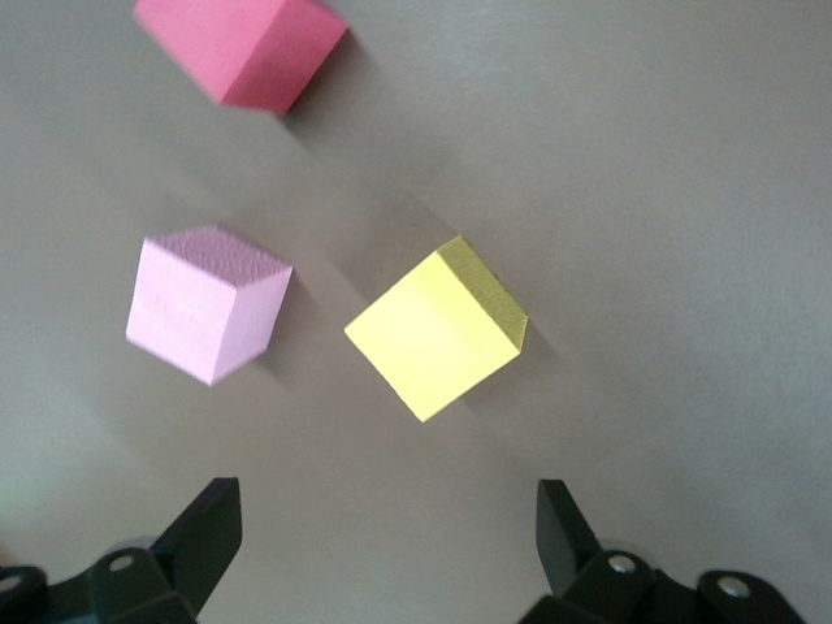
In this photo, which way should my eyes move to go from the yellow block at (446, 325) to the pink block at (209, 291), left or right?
Left.
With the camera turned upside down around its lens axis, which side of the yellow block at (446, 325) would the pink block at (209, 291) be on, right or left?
Right.
